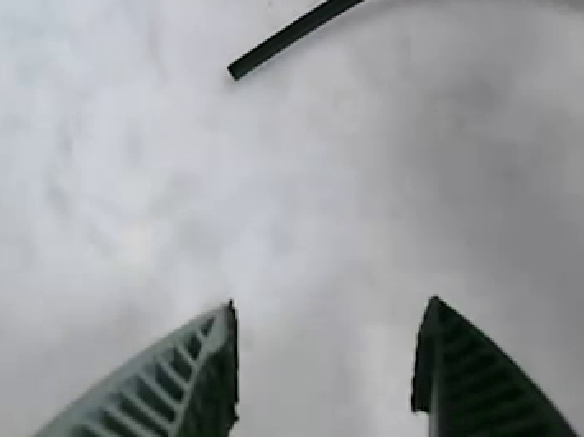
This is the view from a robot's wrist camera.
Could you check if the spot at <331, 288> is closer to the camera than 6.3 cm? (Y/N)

N

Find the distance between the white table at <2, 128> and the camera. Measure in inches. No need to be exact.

7 in

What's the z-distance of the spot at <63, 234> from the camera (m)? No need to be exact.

0.16 m

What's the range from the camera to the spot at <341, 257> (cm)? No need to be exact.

15 cm

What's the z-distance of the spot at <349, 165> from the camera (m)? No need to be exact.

0.16 m

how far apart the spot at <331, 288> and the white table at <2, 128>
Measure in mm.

87 mm

